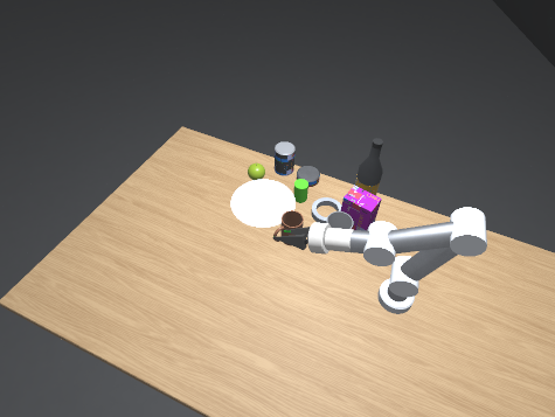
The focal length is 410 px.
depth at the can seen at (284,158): 1.46 meters
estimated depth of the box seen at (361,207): 1.22 meters
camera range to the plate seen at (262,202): 1.44 meters
